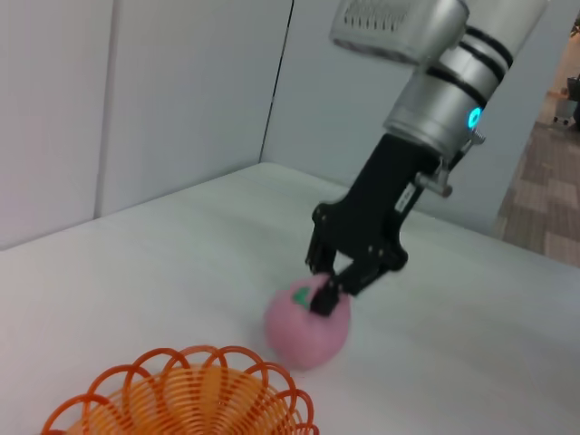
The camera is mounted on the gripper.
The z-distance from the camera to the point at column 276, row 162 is 0.878m.
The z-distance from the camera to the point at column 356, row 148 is 0.820m.
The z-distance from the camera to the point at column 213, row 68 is 0.661m.
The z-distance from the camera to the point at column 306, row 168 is 0.863m.
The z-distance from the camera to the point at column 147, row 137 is 0.596m.
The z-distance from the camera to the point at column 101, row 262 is 0.493m.
